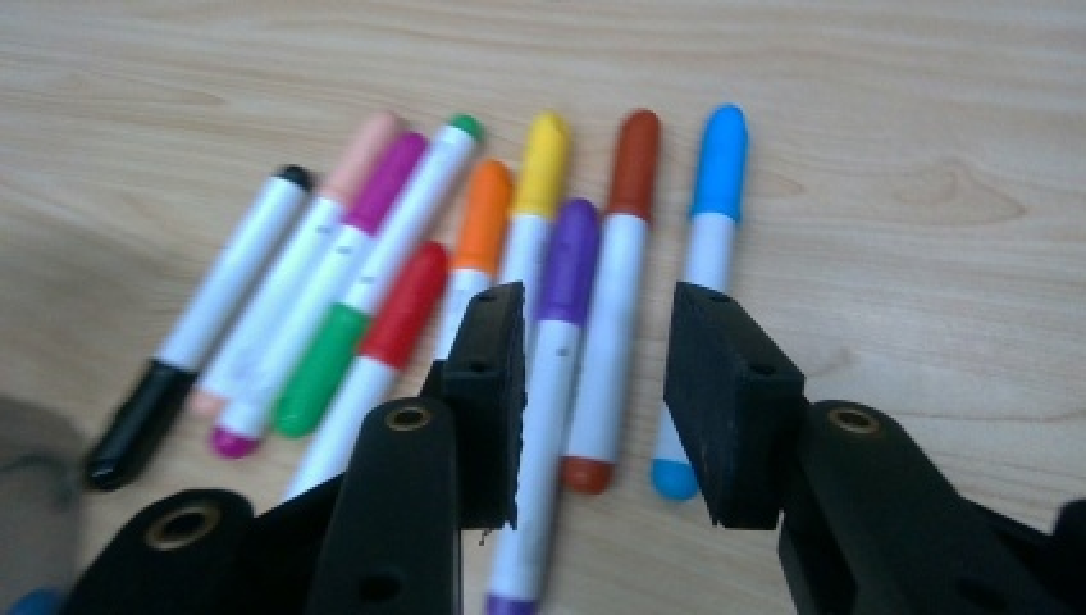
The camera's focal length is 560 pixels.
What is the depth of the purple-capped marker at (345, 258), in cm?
20.0
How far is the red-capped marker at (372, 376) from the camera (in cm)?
18.3
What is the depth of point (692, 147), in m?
0.208
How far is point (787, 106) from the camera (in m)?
0.208
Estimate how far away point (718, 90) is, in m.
0.216
